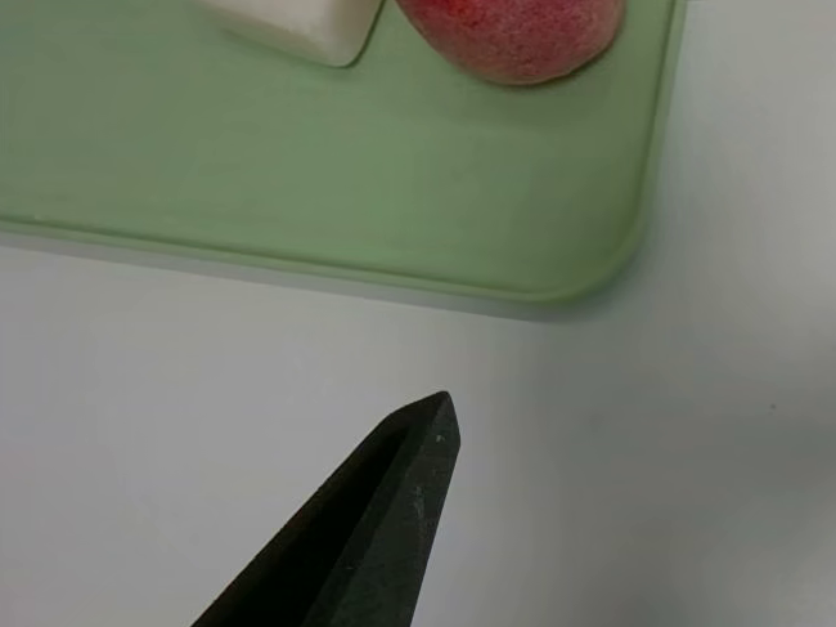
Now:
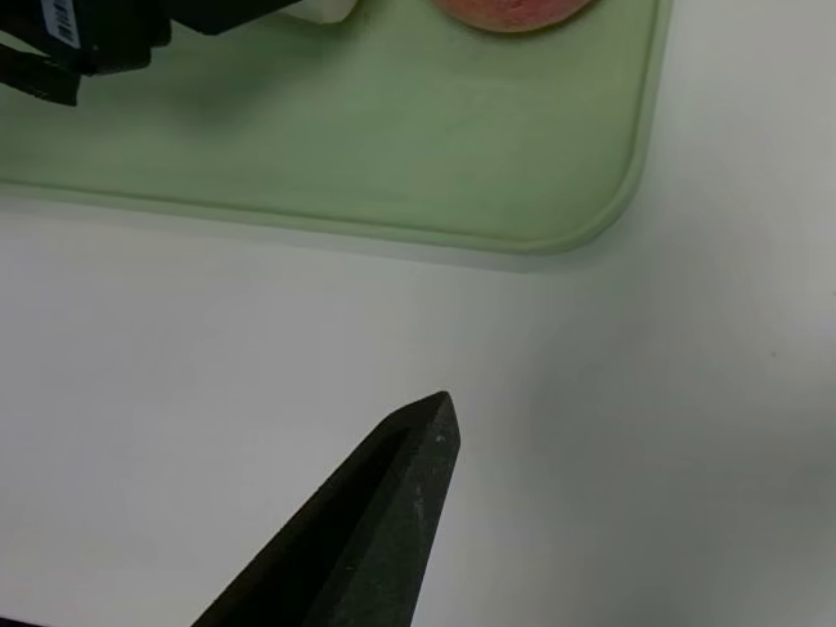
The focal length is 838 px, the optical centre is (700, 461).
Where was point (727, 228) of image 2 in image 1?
[732, 282]
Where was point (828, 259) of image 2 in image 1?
[832, 315]
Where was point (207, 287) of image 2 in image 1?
[212, 330]
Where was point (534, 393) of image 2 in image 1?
[541, 442]
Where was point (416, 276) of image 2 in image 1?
[422, 323]
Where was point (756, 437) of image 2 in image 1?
[760, 489]
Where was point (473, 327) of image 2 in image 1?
[481, 376]
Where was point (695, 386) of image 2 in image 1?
[700, 439]
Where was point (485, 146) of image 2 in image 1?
[492, 195]
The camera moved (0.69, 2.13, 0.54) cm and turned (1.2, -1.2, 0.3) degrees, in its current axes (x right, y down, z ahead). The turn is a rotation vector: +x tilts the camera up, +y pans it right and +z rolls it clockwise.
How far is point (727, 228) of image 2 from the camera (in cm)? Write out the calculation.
Match in image 1: (732, 282)
Lens distortion: small
Without the rotation = (732, 282) rotated by (-1.2, 1.2, -0.3) degrees = (749, 300)
Shift in y = 300 - 228 = 72 px
Pixels from centre = 300 - 461 = -161 px
Depth = (focal length × move down - pixels from centre × move ahead) / shift = (838 × 2.13 - (-161) × 0.54) / 72 = (1784.94 - (-86.94)) / 72 = 1871.88 / 72 = 26.0 cm
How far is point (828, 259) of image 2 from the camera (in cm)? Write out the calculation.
Match in image 1: (832, 315)
Lens distortion: small
Without the rotation = (832, 315) rotated by (-1.2, 1.2, -0.3) degrees = (849, 332)
Shift in y = 332 - 259 = 73 px
Pixels from centre = 332 - 461 = -129 px
Depth = (focal length × move down - pixels from centre × move ahead) / shift = (838 × 2.13 - (-129) × 0.54) / 73 = (1784.94 - (-69.66)) / 73 = 1854.6 / 73 = 25.4 cm
